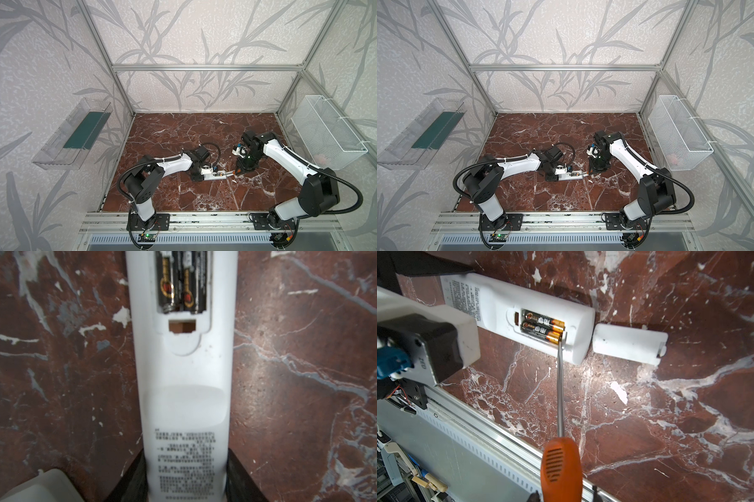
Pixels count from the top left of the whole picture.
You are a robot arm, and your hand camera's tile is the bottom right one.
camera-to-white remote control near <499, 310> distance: 17.7 centimeters
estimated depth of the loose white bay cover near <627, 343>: 15.2 centimeters
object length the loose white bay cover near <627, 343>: 6.2 centimeters
